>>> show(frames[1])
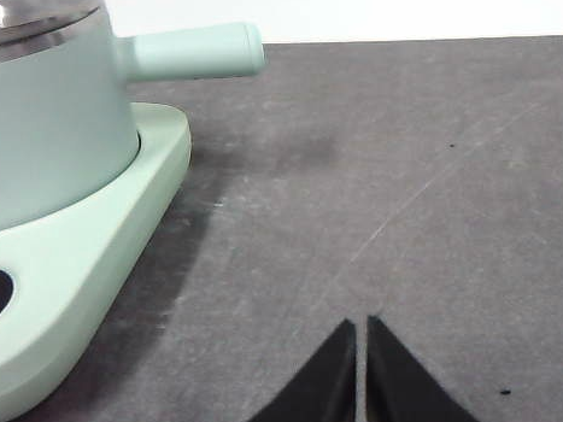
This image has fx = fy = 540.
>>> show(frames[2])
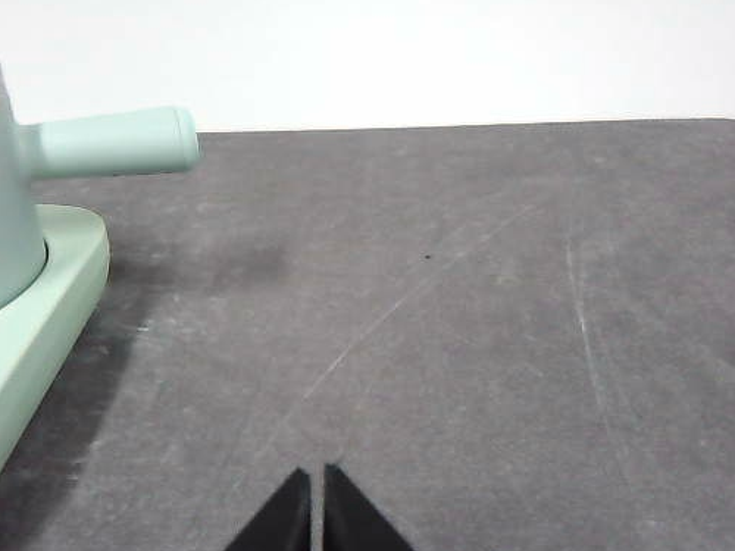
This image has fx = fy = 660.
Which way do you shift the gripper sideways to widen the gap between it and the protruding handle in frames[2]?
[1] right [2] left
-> 1
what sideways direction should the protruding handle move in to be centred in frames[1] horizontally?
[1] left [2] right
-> 2
